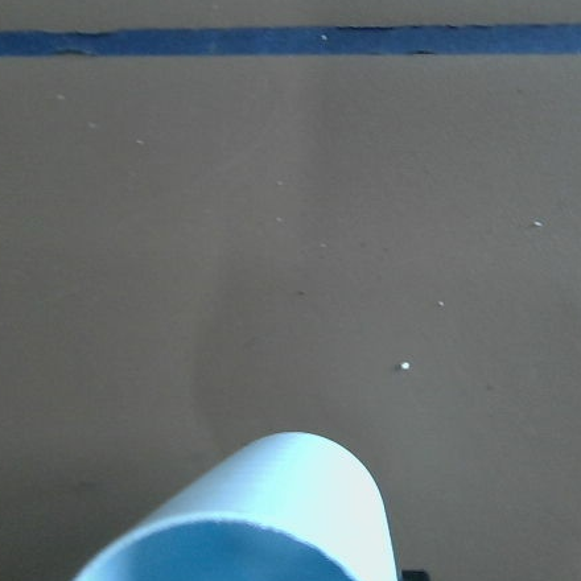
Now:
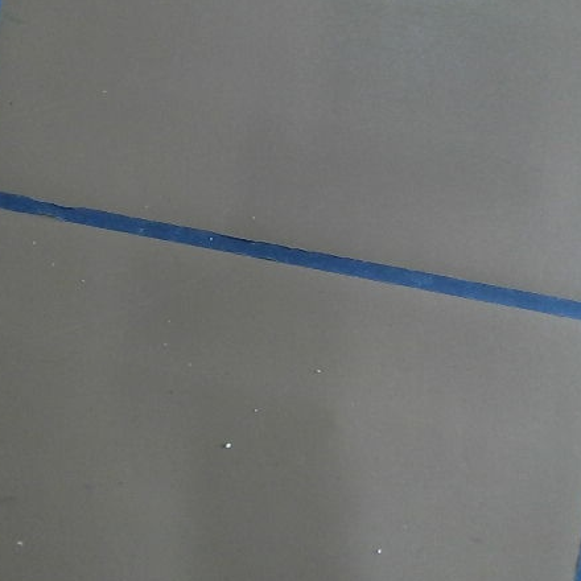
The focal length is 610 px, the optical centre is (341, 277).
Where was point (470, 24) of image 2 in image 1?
out of view
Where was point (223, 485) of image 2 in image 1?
[404, 428]
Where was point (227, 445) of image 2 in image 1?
[404, 365]
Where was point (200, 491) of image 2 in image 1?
[367, 443]
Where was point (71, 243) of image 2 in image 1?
[114, 88]
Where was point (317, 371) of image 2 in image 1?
[533, 224]
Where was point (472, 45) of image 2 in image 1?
out of view
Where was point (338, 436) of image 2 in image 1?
out of view
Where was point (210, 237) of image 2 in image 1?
[323, 35]
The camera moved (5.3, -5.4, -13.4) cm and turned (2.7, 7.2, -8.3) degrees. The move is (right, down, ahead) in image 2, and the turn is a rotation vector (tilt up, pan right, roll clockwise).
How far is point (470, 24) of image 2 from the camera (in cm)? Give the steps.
Same point in image 1: out of view, so can't triangulate
Depth ≈ 35.0 cm
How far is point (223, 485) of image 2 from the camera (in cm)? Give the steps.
Same point in image 1: (404, 428)
Lens distortion: small
Without the rotation = (404, 428) rotated by (-2.7, -7.2, 8.3) degrees = (303, 460)
Disparity in x = 303 - 223 = 80 px
Pixels from centre = 303 - 341 = -38 px
Depth = (focal length × move right - pixels from centre × move ahead) / disparity = (610 × 5.3 - (-38) × (-13.4)) / 80 = (3233 - 509.2) / 80 = 2723.8 / 80 = 34.0 cm
